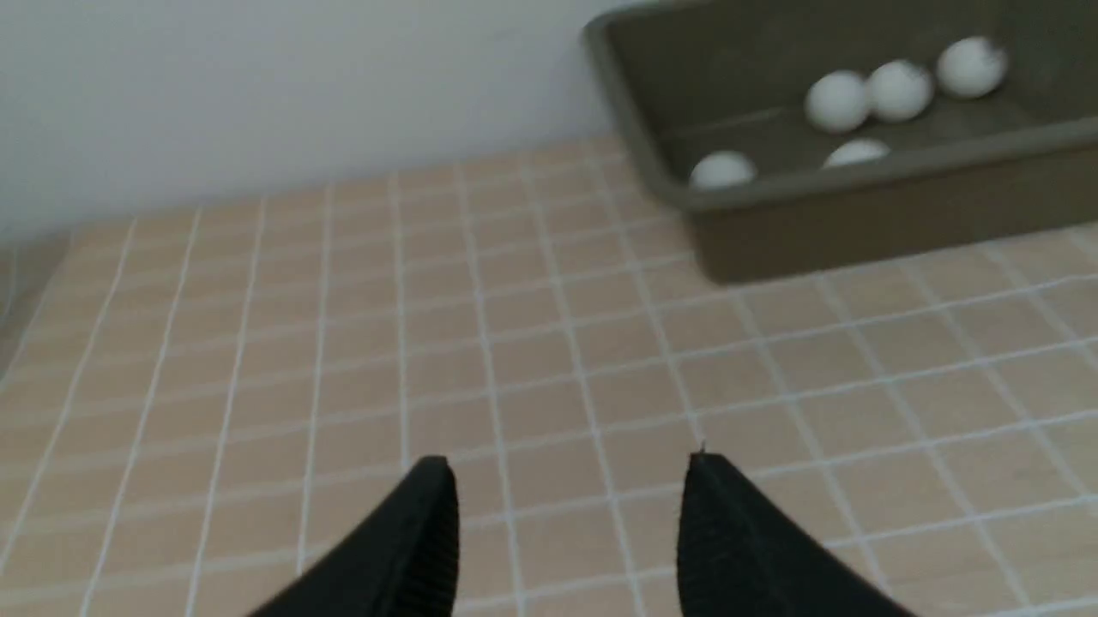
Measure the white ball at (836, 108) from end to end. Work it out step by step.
Physical span ≈ 3.9 cm
Opposite edges: (830, 74), (841, 132)
Span in the image = √((841 − 830)² + (132 − 74)²) = 59 px
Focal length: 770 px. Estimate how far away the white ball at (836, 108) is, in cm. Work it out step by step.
Distance from the camera = focal length × physical span ÷ span in the image = 770 × 3.9 ÷ 59 = 50.9 cm
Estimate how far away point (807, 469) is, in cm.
35.0
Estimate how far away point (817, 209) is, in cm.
38.0
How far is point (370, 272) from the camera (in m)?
0.487
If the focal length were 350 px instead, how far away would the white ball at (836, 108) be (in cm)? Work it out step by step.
Distance from the camera = focal length × physical span ÷ span in the image = 350 × 3.9 ÷ 59 = 23.1 cm
